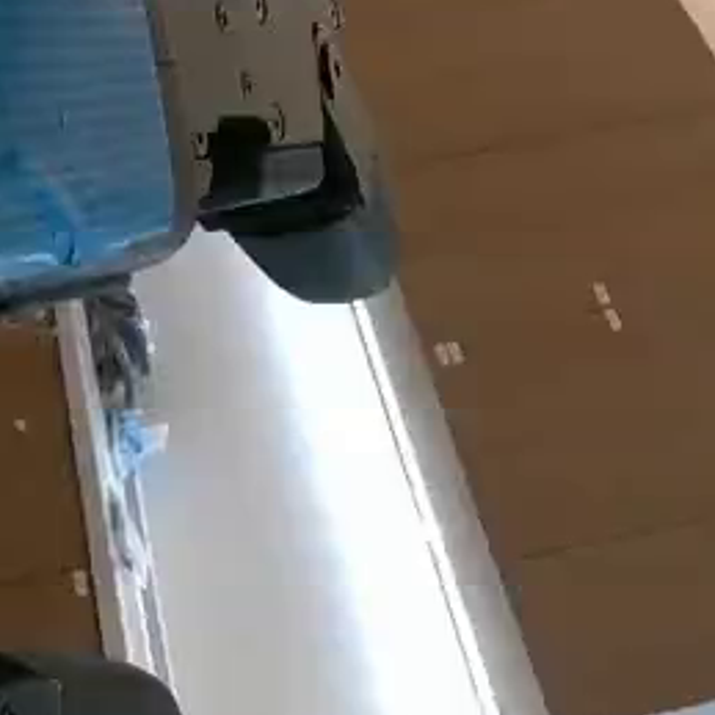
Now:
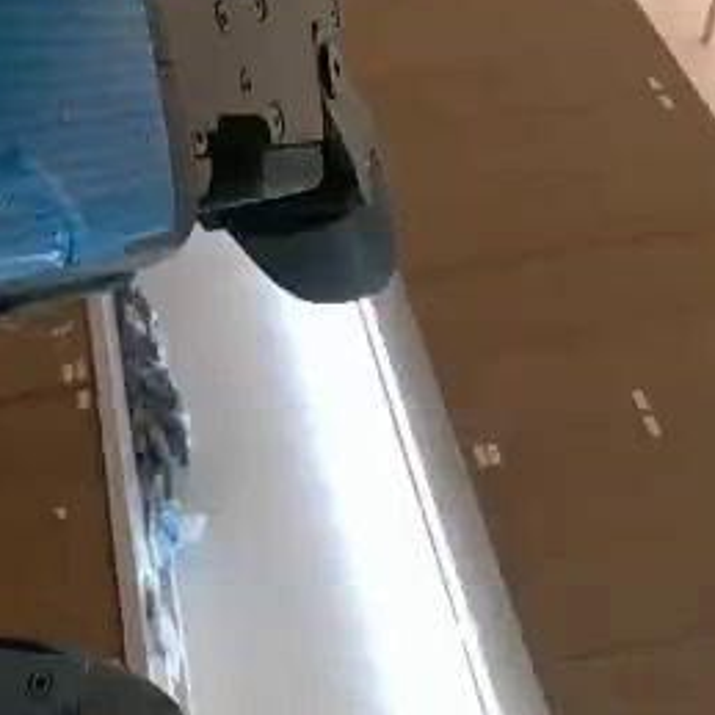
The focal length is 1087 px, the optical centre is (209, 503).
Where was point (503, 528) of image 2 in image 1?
[466, 428]
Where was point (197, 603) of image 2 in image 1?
[163, 513]
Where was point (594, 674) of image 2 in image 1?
[557, 570]
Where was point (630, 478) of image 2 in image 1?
[592, 374]
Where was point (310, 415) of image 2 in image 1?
[271, 318]
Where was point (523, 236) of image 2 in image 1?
[484, 127]
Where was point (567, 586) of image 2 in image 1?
[530, 484]
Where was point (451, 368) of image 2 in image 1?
[412, 266]
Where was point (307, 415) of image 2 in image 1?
[268, 318]
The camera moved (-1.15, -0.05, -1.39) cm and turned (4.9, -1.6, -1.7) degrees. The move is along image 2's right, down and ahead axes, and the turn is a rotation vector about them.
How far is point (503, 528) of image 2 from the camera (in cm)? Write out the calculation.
In image 1: (466, 428)
Lens distortion: small
Corrected for the turn = (466, 428) rotated by (-4.9, 1.6, 1.7) degrees = (498, 529)
Shift in x = 498 - 503 = -5 px, too small to triangulate
Depth by eye ~ 186.1 cm
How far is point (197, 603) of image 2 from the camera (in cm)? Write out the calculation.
In image 1: (163, 513)
Lens distortion: small
Corrected for the turn = (163, 513) rotated by (-4.9, 1.6, 1.7) degrees = (192, 605)
Shift in x = 192 - 197 = -5 px, too small to triangulate
Depth by eye ~ 202.8 cm
